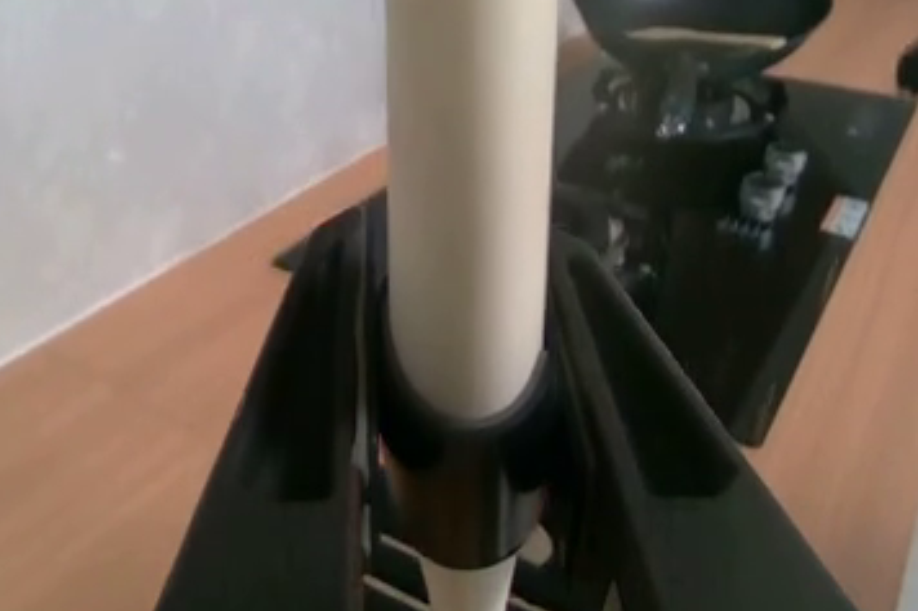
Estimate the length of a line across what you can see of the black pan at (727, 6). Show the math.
Physical size ≈ 26.5 cm
Edges: (576, 6), (831, 6)
Apparent size = 831 − 576 = 255 px
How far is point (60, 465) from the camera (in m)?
0.555
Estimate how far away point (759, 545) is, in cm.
7.4
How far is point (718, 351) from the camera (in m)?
0.575
